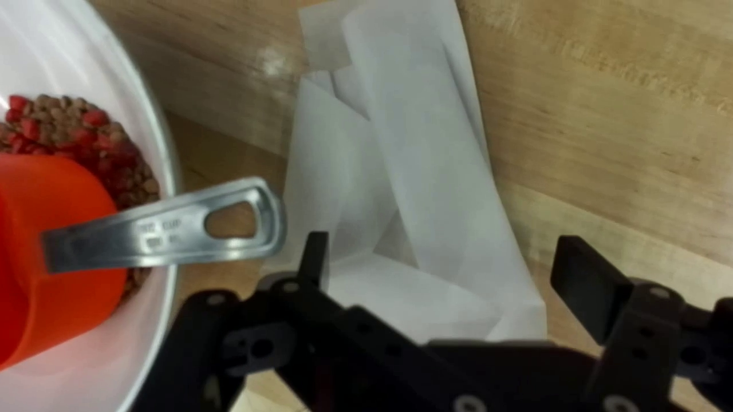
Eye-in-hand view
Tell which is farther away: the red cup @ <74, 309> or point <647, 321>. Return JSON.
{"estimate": "red cup @ <74, 309>"}
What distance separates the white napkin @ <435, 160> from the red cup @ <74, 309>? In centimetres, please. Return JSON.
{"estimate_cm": 13.7}
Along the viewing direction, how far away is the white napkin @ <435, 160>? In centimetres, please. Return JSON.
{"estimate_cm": 16.8}
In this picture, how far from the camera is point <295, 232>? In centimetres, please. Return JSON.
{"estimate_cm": 18.1}
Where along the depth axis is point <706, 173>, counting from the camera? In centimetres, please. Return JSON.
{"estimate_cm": 16.2}
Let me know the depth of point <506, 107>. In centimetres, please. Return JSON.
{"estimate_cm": 16.9}
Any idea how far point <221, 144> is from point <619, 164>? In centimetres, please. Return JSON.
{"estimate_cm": 16.4}
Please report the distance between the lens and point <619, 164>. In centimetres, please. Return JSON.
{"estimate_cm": 16.6}
